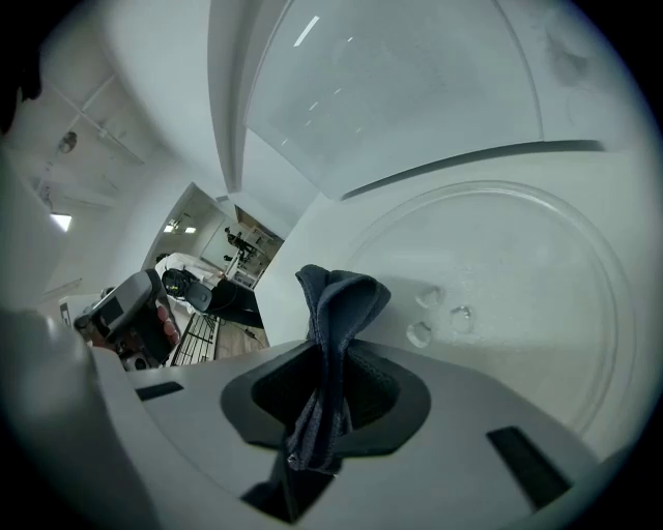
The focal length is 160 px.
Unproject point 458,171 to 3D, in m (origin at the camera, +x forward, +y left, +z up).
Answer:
(0.146, -0.158, 0.112)

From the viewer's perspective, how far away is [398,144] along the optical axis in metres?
0.164

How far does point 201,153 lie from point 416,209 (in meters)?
1.959

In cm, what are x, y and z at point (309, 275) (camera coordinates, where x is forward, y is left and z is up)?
(11.5, 1.6, -1.1)

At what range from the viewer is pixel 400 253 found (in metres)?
0.156

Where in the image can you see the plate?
(519, 278)

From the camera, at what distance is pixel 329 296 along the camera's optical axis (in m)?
0.101

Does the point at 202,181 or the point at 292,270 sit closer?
the point at 292,270

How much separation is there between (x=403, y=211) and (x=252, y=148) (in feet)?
4.423

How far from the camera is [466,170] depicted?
13.7 centimetres

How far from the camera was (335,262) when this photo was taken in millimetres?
236

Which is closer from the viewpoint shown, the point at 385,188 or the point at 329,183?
the point at 385,188

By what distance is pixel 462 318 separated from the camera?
0.084 m

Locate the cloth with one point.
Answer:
[338, 300]

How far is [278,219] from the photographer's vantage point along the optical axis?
2.293m

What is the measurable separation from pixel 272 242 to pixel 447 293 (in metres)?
5.237

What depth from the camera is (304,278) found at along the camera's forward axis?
11.3cm

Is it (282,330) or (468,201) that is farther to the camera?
(282,330)

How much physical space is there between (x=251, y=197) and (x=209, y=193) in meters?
0.940
